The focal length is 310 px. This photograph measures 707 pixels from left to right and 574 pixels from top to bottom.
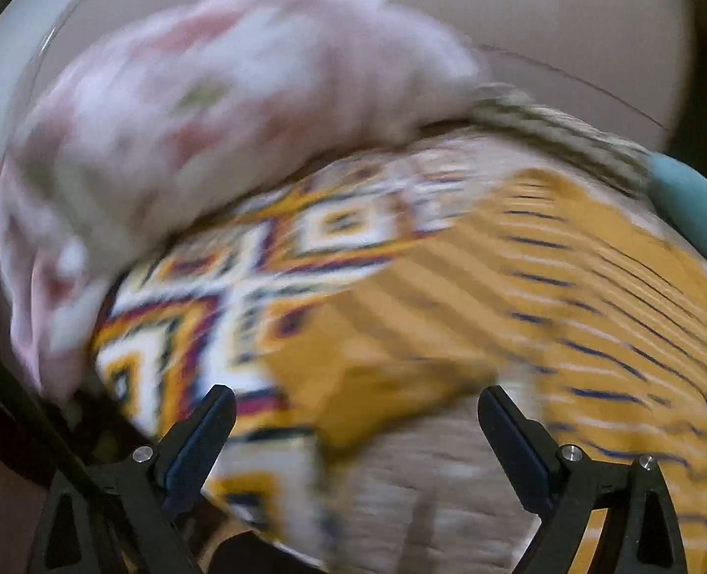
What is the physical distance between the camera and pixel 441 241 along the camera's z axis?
0.28 metres

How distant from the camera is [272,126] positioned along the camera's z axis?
0.28 meters

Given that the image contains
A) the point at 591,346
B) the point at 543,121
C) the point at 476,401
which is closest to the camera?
the point at 476,401

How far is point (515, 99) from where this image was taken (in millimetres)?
481

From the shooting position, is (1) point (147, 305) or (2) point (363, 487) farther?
(1) point (147, 305)

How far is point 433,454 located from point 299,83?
0.35m

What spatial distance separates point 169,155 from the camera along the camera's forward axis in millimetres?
213

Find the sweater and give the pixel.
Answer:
[585,291]

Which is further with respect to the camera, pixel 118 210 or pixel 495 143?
pixel 495 143

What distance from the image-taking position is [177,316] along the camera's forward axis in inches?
8.22

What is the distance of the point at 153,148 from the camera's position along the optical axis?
20.0cm

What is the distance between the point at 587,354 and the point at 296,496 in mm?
226

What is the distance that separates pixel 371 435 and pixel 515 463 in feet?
0.31

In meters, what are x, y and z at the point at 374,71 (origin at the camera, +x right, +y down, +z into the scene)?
(0.024, -0.263, 0.307)

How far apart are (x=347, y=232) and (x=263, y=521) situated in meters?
0.25

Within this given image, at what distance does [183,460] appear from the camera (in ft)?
0.20

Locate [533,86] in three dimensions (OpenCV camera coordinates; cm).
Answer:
(117.3, -134.4, 144.3)

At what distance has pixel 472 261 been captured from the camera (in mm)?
258
